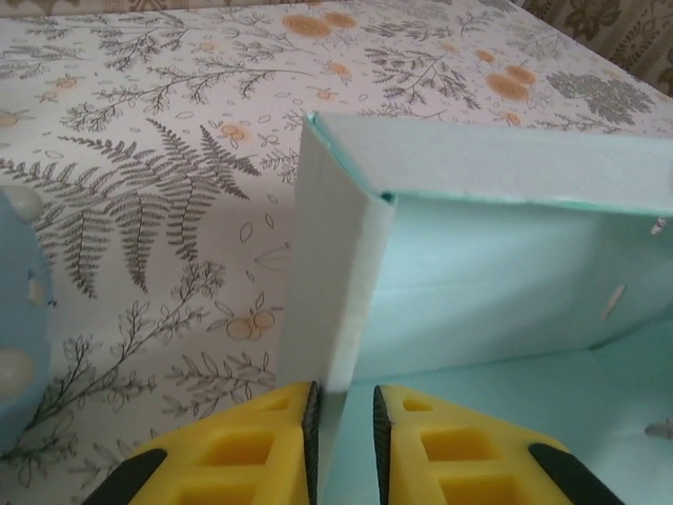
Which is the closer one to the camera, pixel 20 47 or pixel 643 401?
pixel 643 401

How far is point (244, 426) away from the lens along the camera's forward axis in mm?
70

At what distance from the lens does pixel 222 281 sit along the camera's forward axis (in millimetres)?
171

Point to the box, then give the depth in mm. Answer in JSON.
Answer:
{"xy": [494, 264], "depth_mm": 141}

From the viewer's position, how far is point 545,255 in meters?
0.146

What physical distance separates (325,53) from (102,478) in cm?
30.5

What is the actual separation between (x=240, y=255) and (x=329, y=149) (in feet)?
0.362

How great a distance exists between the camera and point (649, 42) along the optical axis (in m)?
0.491

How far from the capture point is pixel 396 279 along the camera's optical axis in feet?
0.432

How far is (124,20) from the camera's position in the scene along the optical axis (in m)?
0.282

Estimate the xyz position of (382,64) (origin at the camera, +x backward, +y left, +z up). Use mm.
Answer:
(-330, -34, 152)

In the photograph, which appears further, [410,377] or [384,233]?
[410,377]

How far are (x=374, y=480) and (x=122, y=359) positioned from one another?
9.7 centimetres

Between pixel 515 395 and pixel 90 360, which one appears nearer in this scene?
pixel 90 360

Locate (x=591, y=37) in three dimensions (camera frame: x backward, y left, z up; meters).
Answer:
(-0.535, -0.332, 0.285)

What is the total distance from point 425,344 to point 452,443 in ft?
0.286

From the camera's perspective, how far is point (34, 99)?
0.213 metres

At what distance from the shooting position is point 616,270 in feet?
0.529
